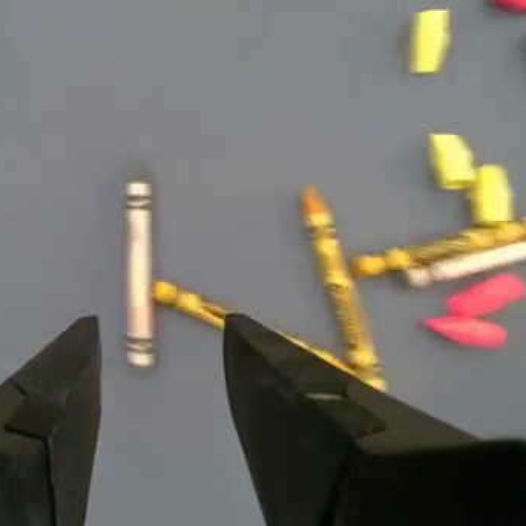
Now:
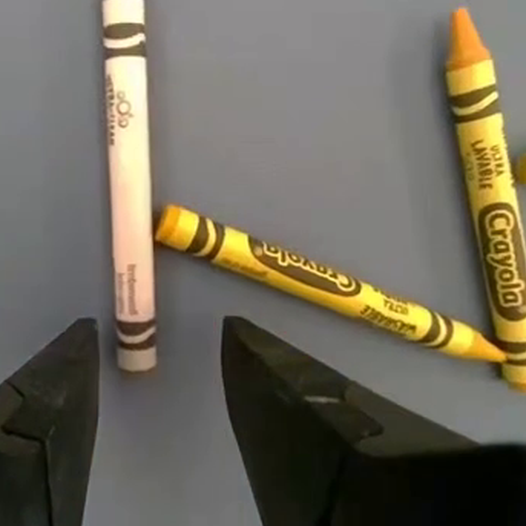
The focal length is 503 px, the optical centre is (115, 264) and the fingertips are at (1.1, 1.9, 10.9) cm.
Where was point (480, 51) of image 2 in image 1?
[322, 207]
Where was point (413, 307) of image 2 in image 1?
[299, 341]
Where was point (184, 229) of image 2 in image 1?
[166, 292]
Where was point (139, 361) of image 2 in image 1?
[144, 360]
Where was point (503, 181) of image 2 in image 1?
[337, 272]
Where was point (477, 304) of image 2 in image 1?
[336, 342]
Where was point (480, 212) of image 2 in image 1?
[326, 288]
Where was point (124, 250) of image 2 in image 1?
[135, 300]
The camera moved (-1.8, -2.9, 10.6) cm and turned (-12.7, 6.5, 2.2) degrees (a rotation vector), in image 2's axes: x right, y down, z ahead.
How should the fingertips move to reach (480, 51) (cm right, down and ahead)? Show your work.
Match in image 1: (322, 207)
Lens distortion: small
Corrected for the turn = (322, 207) rotated by (12.7, -6.5, -2.2) degrees = (262, 87)
Shift in x = 262 - 480 = -218 px
Pixels from centre = 262 - 115 = 147 px
Depth = (focal length × move right - pixels from centre × move ahead) / shift = (503 × (-1.8) - 147 × 10.6) / (-218) = (-905.4 - 1558.2) / (-218) = -2463.6 / (-218) = 11.3 cm
Right of the camera ≈ 8.3 cm
Down from the camera ≈ -4.9 cm
Offset = (right, down, depth) - fingertips = (8.3, -4.9, 11.3) - (1.1, 1.9, 10.9) = (7.2, -6.8, 0.4) cm
Between the fingers? no
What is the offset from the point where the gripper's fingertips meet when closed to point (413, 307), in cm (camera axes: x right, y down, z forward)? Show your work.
Match in image 1: (299, 341)
Lens distortion: small
Corrected for the turn = (299, 341) rotated by (12.7, -6.5, -2.2) degrees = (236, 222)
Shift in x = 236 - 413 = -177 px
Pixels from centre = 236 - 115 = 121 px
Depth = (focal length × move right - pixels from centre × move ahead) / shift = (503 × (-1.8) - 121 × 10.6) / (-177) = (-905.4 - 1282.6) / (-177) = -2188 / (-177) = 12.4 cm
Right of the camera = (x - centre x) × depth / focal length = (413 - 115) × 12.4 / 503 = 7.3 cm
Down from the camera = (y - centre y) × depth / focal length = (307 - 264) × 12.4 / 503 = 1.1 cm
Offset = (right, down, depth) - fingertips = (7.3, 1.1, 12.4) - (1.1, 1.9, 10.9) = (6.2, -0.8, 1.5) cm
Between the fingers? no
